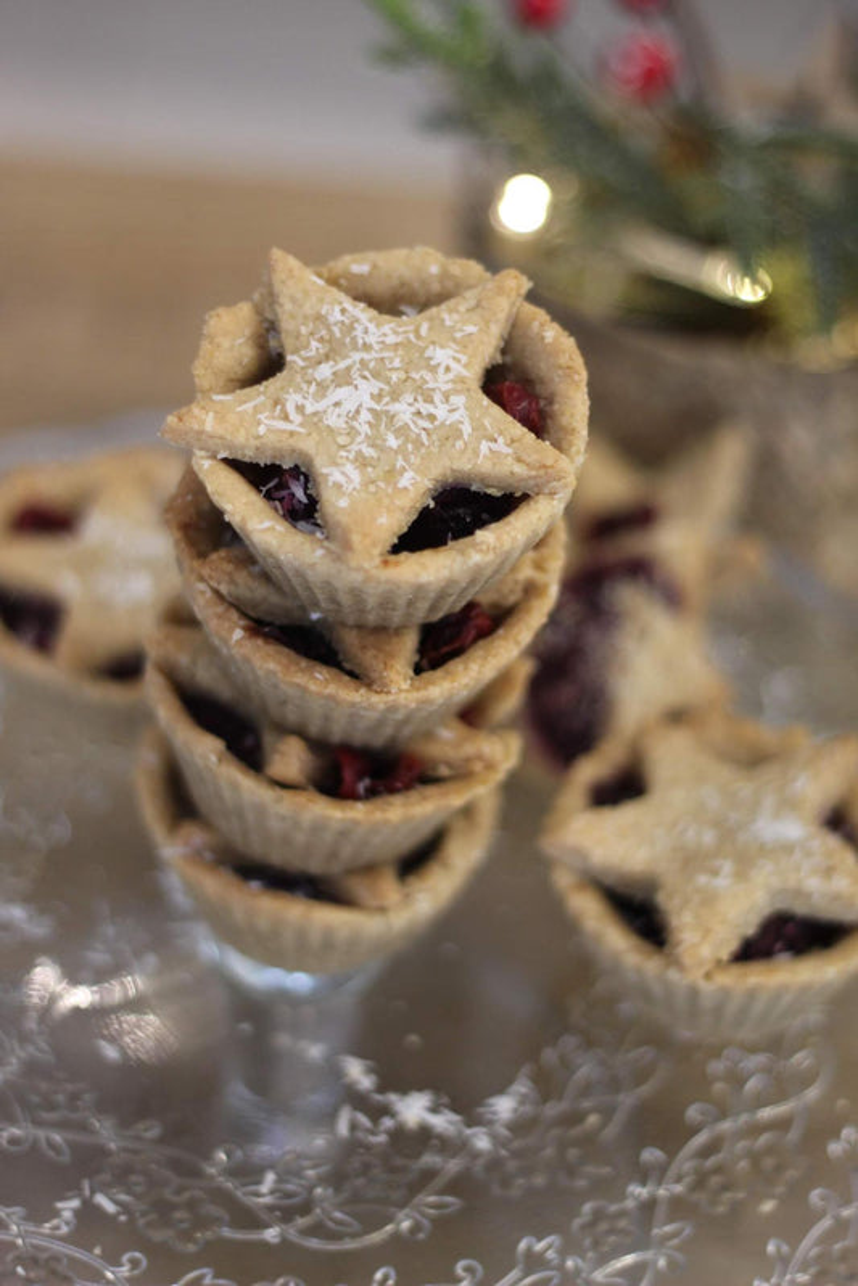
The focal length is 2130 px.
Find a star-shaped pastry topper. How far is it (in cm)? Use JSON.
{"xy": [379, 409], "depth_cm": 35.3}
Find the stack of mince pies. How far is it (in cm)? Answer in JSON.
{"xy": [353, 597], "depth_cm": 35.1}
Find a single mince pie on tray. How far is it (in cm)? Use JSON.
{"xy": [387, 430], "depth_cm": 35.1}
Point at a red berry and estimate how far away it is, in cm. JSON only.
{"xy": [372, 773], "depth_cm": 39.5}
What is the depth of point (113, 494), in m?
0.496
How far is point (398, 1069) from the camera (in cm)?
44.1
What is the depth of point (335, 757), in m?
0.391
